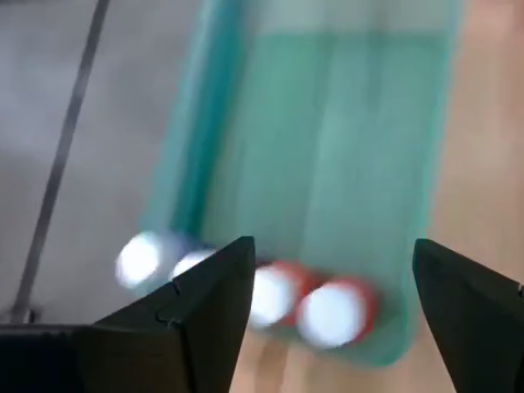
- the white cap located at <331, 317>_width (inches): 1.2
- the tray compared to the white cap located at <331, 317>, nearer: white cap
- measured distance the white cap located at <331, 317> to the tray located at <295, 168> (inches): 6.0
